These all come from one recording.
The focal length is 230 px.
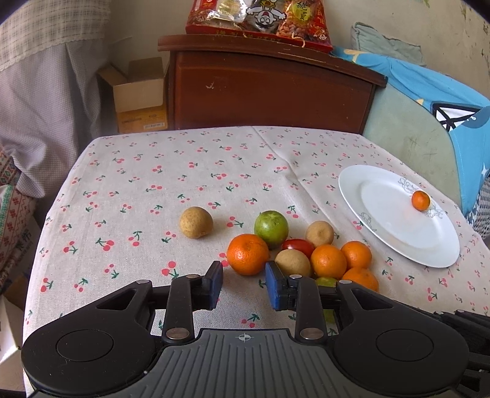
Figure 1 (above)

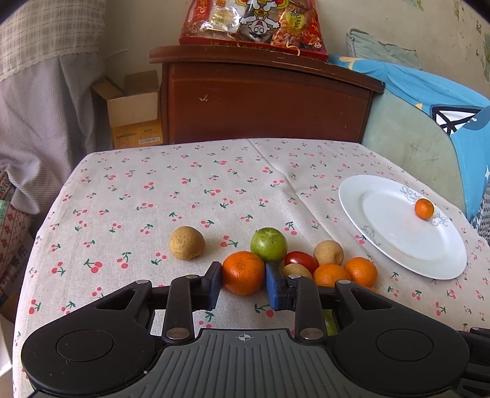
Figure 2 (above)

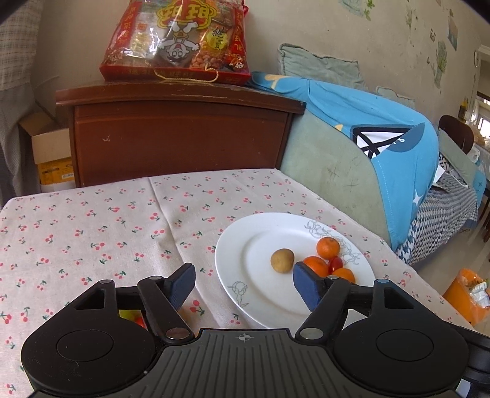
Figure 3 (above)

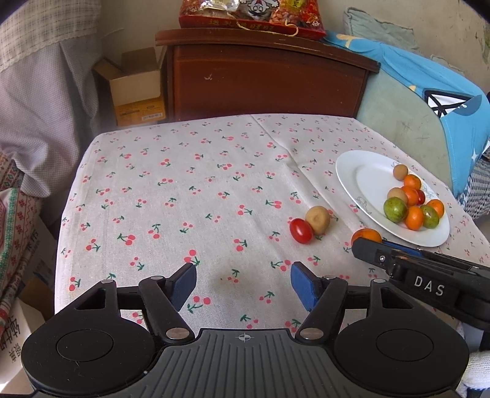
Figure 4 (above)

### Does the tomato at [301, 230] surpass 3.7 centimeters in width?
no

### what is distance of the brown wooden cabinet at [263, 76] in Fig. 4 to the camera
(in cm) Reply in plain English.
38.1 centimeters or so.

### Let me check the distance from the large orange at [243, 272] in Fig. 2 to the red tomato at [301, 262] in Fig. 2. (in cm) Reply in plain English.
Straight line: 5.0 centimeters.

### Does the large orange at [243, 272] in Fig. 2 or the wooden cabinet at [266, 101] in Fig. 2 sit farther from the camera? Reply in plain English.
The more distant is the wooden cabinet.

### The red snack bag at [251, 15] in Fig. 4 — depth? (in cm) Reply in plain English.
The depth is 42.3 centimeters.

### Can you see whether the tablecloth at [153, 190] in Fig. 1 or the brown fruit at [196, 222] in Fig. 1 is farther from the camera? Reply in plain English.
The farther one is the tablecloth.

